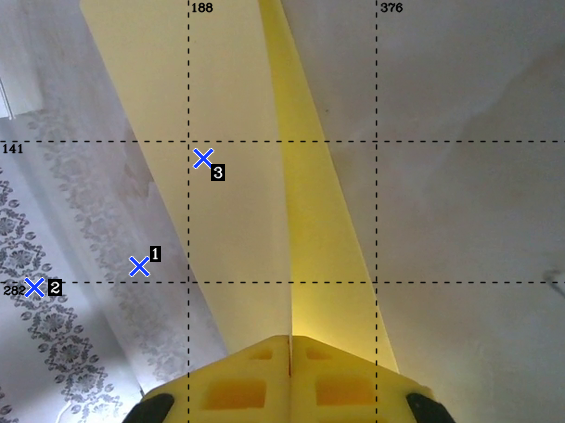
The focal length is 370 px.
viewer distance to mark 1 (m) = 0.242
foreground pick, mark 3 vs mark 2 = mark 3
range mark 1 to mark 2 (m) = 0.489
